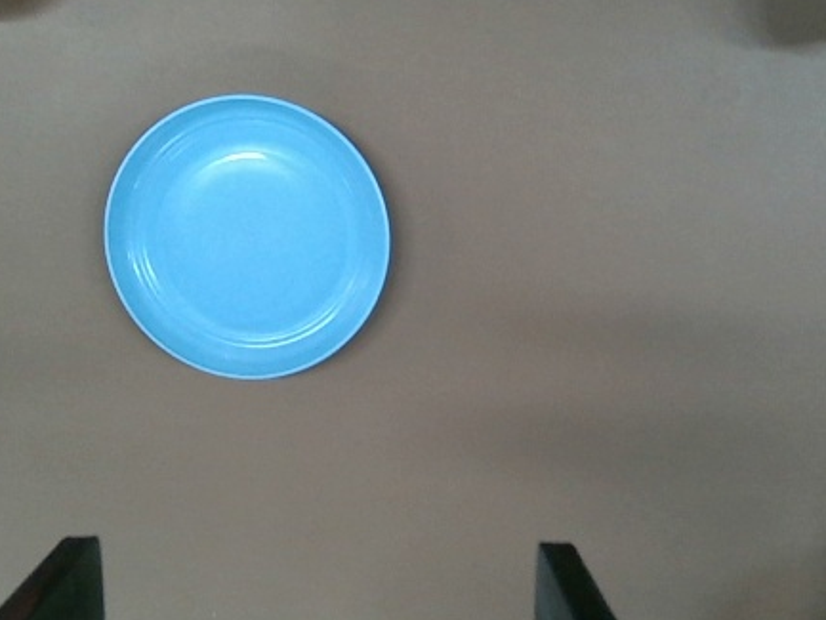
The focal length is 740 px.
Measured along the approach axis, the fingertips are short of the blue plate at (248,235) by 38 cm.
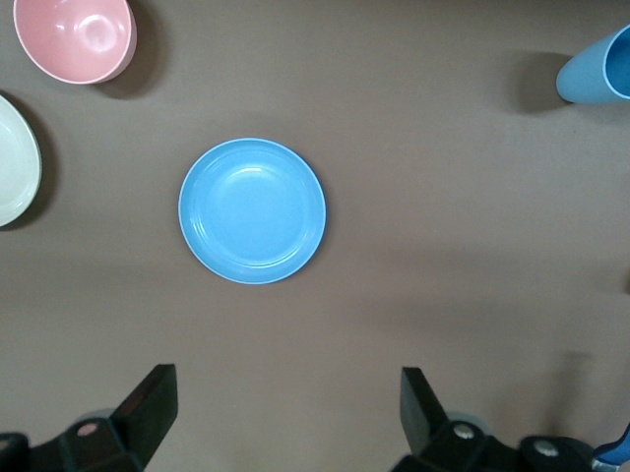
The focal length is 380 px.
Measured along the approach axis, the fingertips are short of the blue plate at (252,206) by 38 cm.
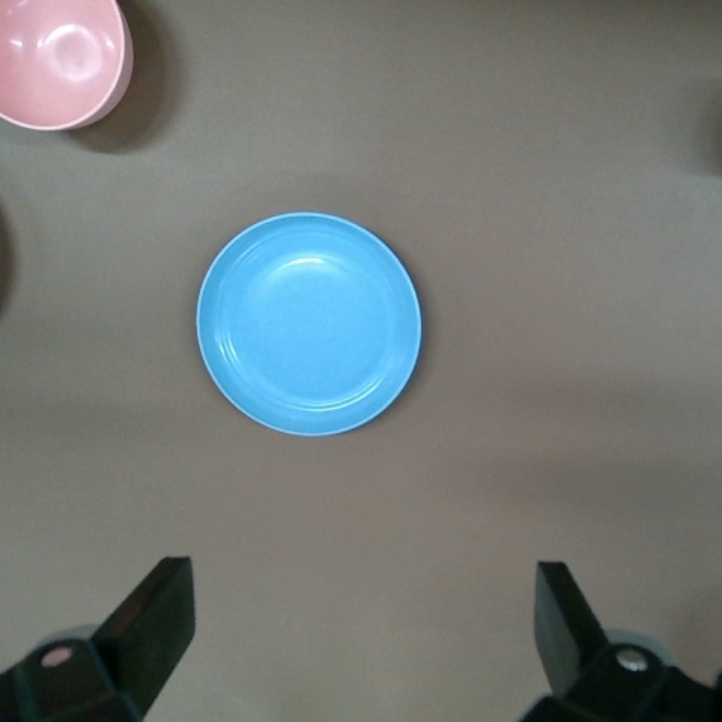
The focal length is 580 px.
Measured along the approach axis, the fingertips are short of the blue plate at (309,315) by 38 cm.
